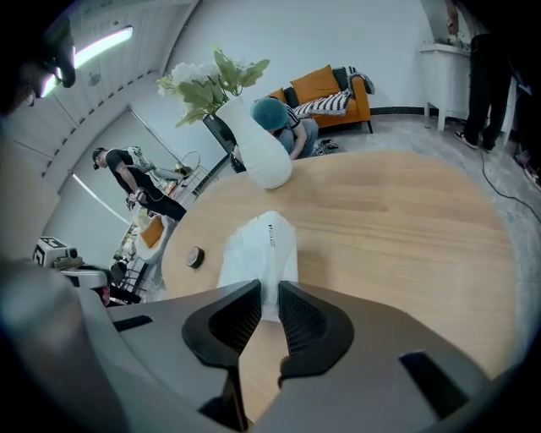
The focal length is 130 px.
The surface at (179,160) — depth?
Around 227.3 cm.
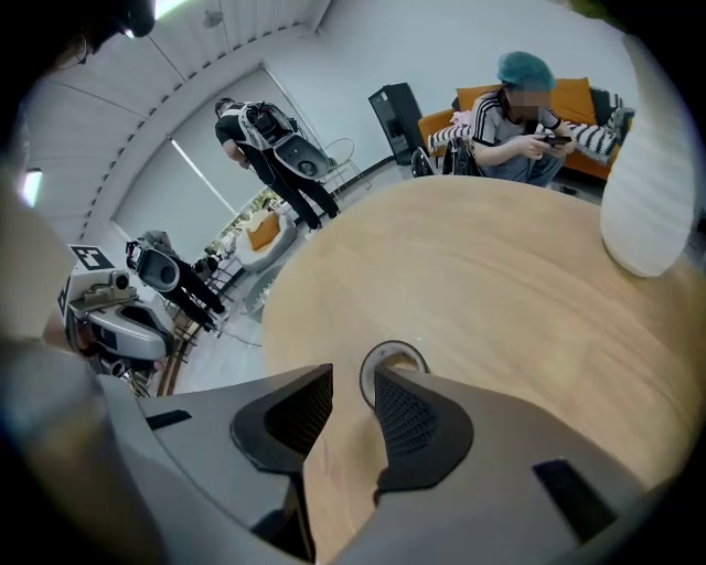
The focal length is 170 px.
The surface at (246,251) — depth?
Around 203.7 cm.
